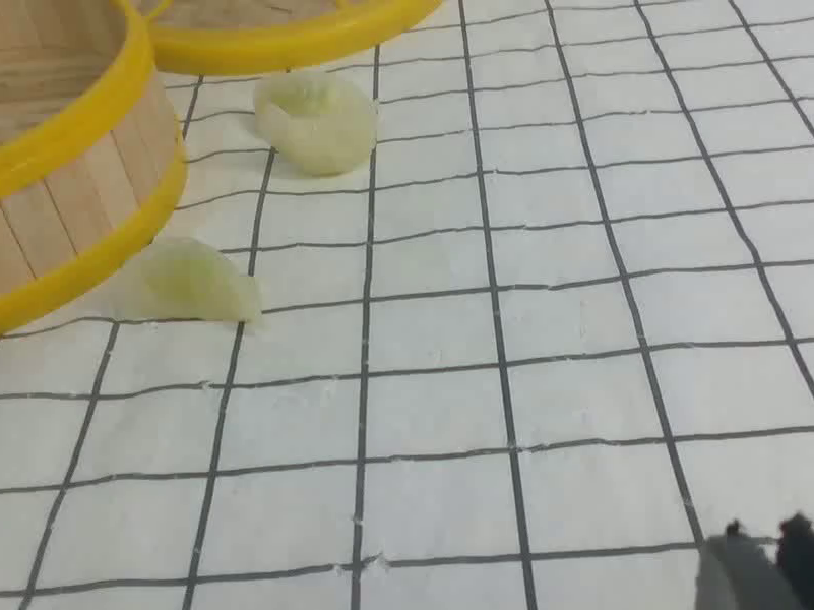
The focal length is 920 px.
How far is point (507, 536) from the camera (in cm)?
27.5
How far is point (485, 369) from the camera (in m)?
0.328
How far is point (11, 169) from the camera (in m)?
0.345
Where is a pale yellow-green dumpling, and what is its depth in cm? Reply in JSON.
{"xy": [315, 113], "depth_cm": 44.4}
